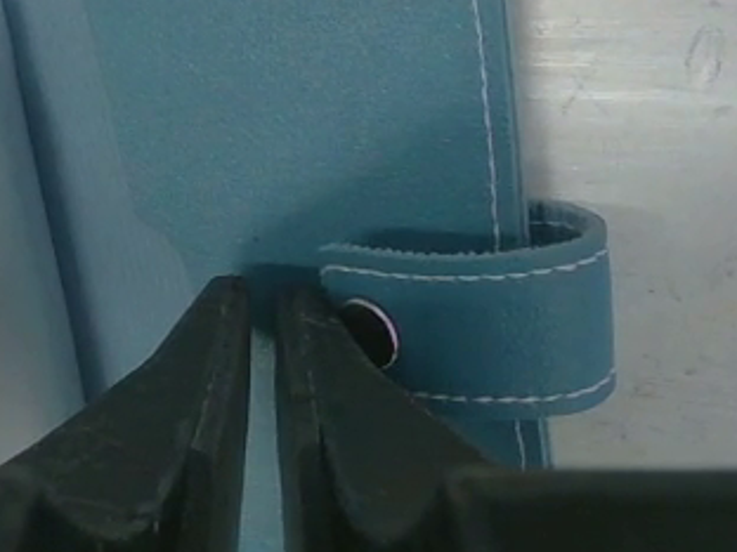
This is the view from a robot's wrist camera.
distance from pixel <287, 314> to pixel <561, 336>? (Unit: centimeters) Return JSON.
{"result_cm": 3.4}

Depth estimate for pixel <620, 168>, please. (Unit: centimeters) Return JSON.
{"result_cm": 13.2}

Taking pixel <343, 435> as the reference, how far behind it is pixel <62, 128> in depth? (Unit: centimeters) Return JSON.
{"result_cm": 6.0}

Looking at this photo, what's the depth of pixel <386, 147>? (Unit: centimeters) Return JSON.
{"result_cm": 13.6}

i need the depth for pixel <561, 336>
(Unit: centimeters) Return JSON.
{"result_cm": 12.9}

From this vantage point, how far off is pixel <277, 20>? (Unit: centimeters) Return JSON.
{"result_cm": 13.4}

Find the depth of pixel <287, 314>. (Unit: centimeters) Return JSON.
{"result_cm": 13.1}

